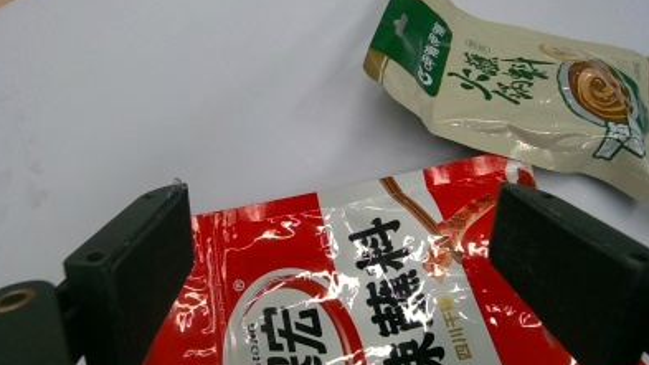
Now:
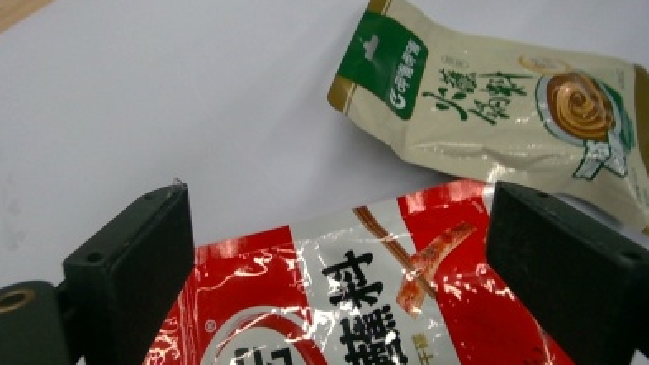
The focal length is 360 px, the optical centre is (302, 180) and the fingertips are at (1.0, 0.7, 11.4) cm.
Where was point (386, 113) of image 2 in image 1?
[415, 88]
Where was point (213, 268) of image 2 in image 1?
[242, 230]
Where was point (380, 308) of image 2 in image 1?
[406, 272]
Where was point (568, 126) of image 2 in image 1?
[590, 107]
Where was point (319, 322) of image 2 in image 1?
[345, 284]
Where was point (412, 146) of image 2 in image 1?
[439, 120]
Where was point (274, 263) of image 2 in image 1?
[302, 228]
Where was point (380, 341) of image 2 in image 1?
[406, 303]
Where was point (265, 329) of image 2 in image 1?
[293, 290]
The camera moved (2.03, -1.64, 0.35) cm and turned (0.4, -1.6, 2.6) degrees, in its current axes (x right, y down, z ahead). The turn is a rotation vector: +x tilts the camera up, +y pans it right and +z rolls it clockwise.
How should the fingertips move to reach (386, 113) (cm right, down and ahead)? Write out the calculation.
Match in image 1: (415, 88)
Lens distortion: small
Corrected for the turn = (415, 88) rotated by (-0.4, 1.6, -2.6) degrees = (422, 85)
Parallax in x = 422 - 386 = 36 px
Pixels from centre = 422 - 302 = 120 px
Depth = (focal length * move right - pixels from centre * move ahead) / parallax = (360 * 2.03 - 120 * 0.35) / 36 = (730.8 - 42) / 36 = 688.8 / 36 = 19.1 cm
Right of the camera = (x - centre x) * depth / focal length = (386 - 302) * 19.1 / 360 = 4.5 cm
Down from the camera = (y - centre y) * depth / focal length = (113 - 180) * 19.1 / 360 = -3.6 cm
Offset = (right, down, depth) - fingertips = (4.5, -3.6, 19.1) - (1.0, 0.7, 11.4) = (3.5, -4.3, 7.7) cm
Would closing now pinch that exact spot? no
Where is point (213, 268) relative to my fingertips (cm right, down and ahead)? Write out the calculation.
Match in image 1: (242, 230)
Lens distortion: small
Corrected for the turn = (242, 230) rotated by (-0.4, 1.6, -2.6) degrees = (255, 235)
Parallax in x = 255 - 213 = 42 px
Pixels from centre = 255 - 302 = -47 px
Depth = (focal length * move right - pixels from centre * move ahead) / parallax = (360 * 2.03 - (-47) * 0.35) / 42 = (730.8 - (-16.45)) / 42 = 747.25 / 42 = 17.8 cm
Right of the camera = (x - centre x) * depth / focal length = (213 - 302) * 17.8 / 360 = -4.4 cm
Down from the camera = (y - centre y) * depth / focal length = (268 - 180) * 17.8 / 360 = 4.4 cm
Offset = (right, down, depth) - fingertips = (-4.4, 4.4, 17.8) - (1.0, 0.7, 11.4) = (-5.4, 3.7, 6.4) cm
Would closing now pinch that exact spot? no
